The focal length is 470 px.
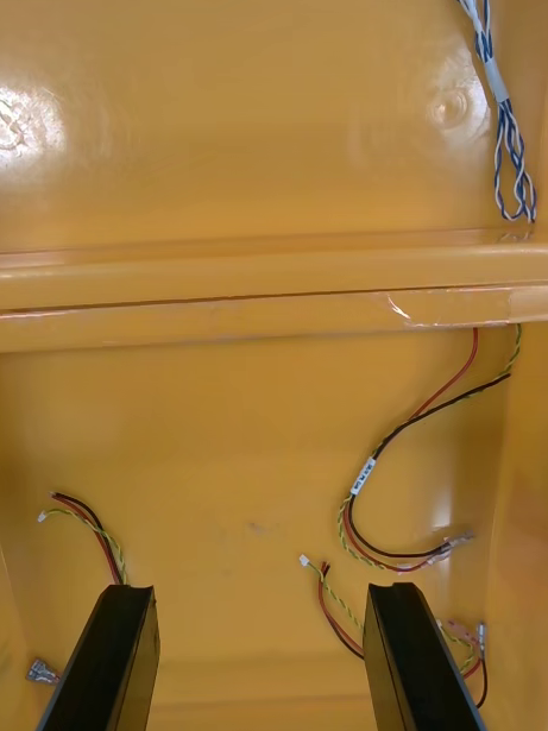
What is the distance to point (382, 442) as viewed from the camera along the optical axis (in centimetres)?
26.4

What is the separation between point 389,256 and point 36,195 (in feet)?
0.555

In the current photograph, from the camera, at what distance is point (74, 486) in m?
0.265

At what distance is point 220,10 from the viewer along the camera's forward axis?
0.671 ft

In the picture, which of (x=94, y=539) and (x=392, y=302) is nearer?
(x=392, y=302)

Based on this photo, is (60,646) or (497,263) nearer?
(497,263)

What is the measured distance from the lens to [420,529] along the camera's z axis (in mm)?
283

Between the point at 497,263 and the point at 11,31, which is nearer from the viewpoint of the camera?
the point at 497,263

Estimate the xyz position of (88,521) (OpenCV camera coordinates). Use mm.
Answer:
(-109, 92, 272)

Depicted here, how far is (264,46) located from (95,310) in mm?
141

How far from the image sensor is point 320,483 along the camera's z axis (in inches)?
10.70

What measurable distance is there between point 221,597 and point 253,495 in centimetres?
7.6

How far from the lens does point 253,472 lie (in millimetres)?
268

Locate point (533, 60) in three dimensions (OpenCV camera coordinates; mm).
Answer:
(118, -140, 216)

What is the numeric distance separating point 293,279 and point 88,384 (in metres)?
0.136

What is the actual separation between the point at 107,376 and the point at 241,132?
0.140 metres

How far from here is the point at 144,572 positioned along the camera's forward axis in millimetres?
284

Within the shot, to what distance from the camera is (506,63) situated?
0.216 metres

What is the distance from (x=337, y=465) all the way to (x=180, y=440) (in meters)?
0.090

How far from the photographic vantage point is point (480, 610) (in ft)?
0.991

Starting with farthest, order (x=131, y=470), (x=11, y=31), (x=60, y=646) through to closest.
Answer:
(x=60, y=646), (x=131, y=470), (x=11, y=31)

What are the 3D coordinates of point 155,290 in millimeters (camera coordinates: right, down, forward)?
(-44, -28, 175)

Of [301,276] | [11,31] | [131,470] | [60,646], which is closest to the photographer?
[301,276]
